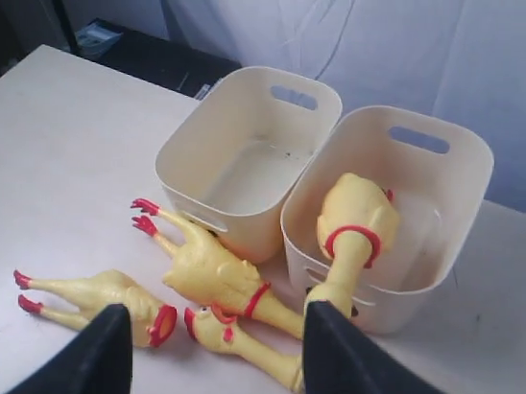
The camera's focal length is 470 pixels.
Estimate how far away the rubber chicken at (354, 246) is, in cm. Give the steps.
Real span ≈ 7.1 cm
Opposite edges: (316, 235), (379, 254)
Span in the image = √((379 − 316)² + (254 − 235)²) = 66 px
Depth = focal length × real span ÷ span in the image = 470 × 7.1 ÷ 66 = 50.6 cm
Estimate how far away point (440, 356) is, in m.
0.554
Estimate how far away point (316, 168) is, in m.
0.571
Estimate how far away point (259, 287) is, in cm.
57.0
